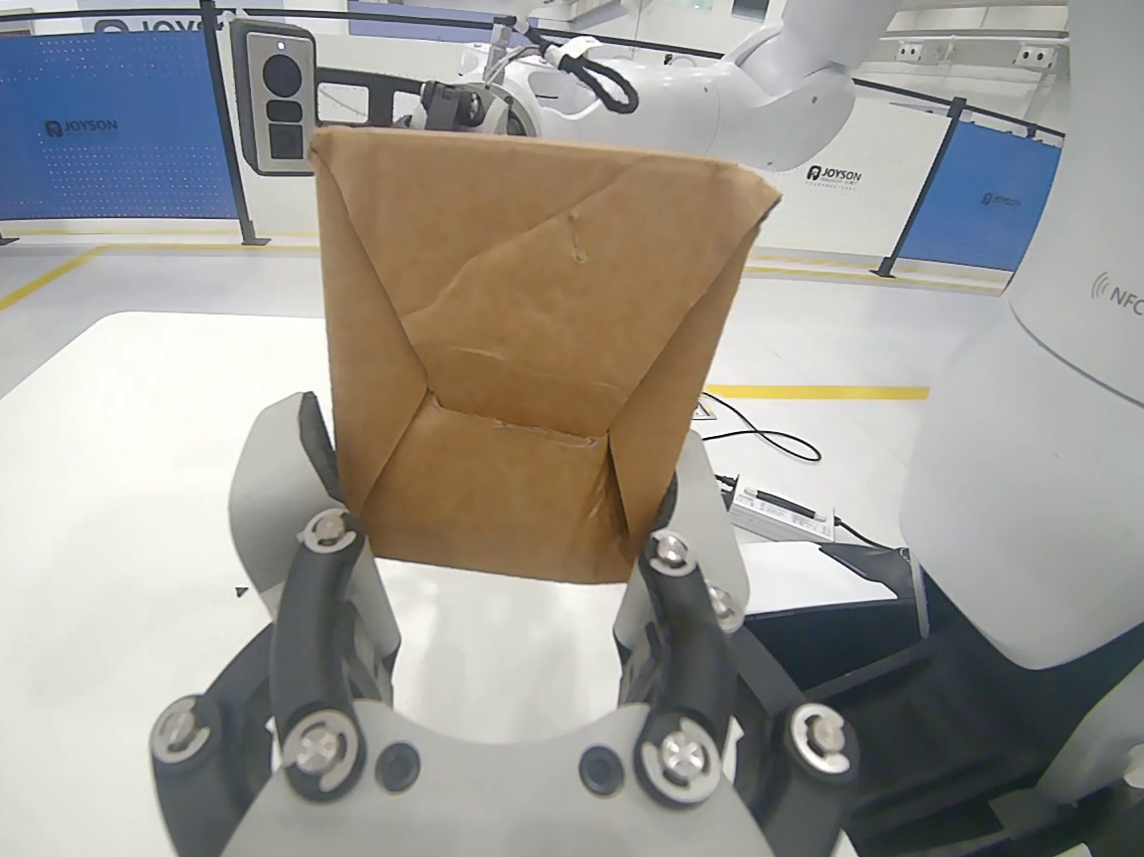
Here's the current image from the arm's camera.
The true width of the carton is 74 mm.
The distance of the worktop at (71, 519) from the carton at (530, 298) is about 398 mm.
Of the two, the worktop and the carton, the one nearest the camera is the carton.
